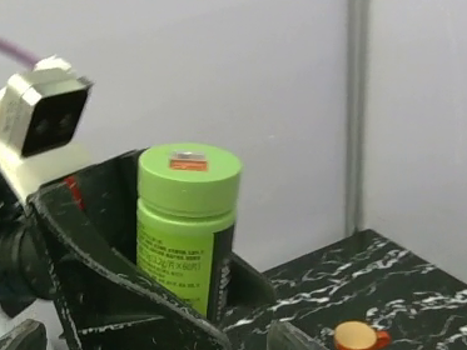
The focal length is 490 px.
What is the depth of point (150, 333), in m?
0.244
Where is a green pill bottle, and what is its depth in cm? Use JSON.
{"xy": [188, 181], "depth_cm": 21.3}
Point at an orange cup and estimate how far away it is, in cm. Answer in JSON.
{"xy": [358, 341], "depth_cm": 69.5}
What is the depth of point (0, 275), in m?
0.315
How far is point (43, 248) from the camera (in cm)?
24.7
